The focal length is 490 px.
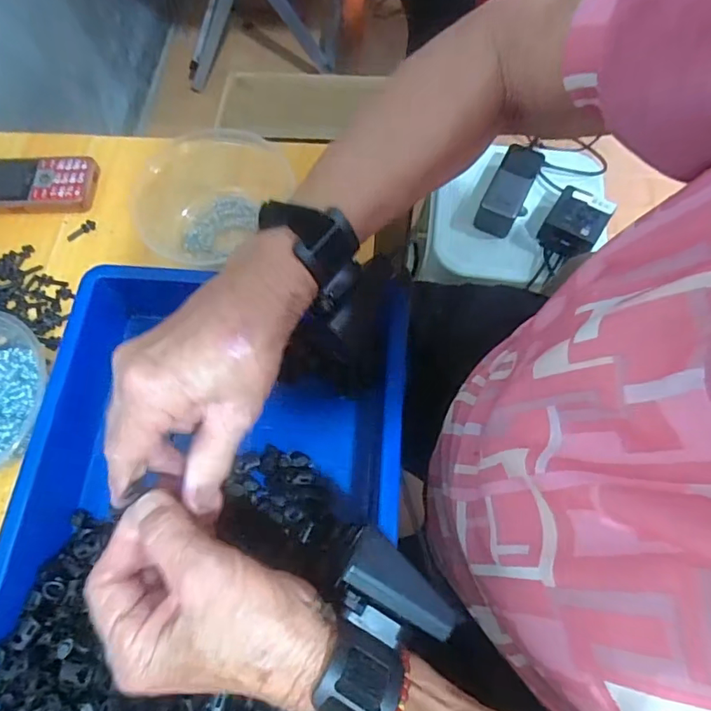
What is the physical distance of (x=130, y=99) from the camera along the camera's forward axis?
110.4cm

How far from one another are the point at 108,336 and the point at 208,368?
0.620 ft

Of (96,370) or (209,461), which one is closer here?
(209,461)

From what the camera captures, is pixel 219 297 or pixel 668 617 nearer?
pixel 668 617

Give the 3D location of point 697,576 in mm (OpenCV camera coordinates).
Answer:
(127, 82, 191)

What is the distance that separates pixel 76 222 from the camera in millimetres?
459

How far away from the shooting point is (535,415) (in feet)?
0.958

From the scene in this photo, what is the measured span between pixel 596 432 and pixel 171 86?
4.319 ft

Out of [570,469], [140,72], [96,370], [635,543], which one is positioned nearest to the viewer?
[635,543]

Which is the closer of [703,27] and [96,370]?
[703,27]

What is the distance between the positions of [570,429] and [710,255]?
10.4cm

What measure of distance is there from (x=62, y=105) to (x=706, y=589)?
46.74 inches

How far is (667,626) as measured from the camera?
0.195m

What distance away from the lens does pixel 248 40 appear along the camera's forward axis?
1299 millimetres

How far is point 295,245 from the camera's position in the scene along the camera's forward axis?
26.6 centimetres

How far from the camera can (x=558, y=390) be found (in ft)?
0.899

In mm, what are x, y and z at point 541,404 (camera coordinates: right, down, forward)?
(107, 28, 290)

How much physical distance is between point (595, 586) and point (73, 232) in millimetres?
491

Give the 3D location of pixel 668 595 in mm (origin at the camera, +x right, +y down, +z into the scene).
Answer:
(121, 93, 198)

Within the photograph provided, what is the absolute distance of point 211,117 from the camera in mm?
1257

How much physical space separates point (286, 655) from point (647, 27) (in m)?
0.319

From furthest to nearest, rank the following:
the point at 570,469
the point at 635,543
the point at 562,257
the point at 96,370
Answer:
the point at 562,257 > the point at 96,370 > the point at 570,469 > the point at 635,543

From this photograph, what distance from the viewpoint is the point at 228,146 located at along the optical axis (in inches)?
16.74
